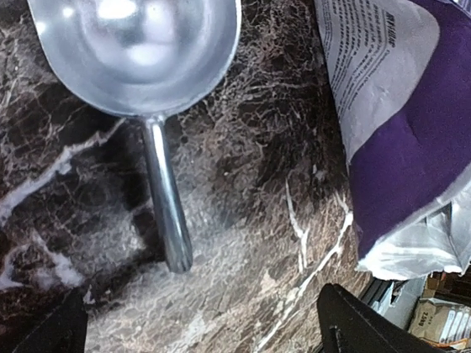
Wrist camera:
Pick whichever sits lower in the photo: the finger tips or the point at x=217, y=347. the point at x=217, y=347
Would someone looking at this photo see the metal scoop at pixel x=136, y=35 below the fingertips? no
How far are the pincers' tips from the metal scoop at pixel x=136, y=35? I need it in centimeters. 10.2 centimeters
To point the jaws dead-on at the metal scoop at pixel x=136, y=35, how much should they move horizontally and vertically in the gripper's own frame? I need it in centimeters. left: 2.5 centimeters, up: 8.7 centimeters
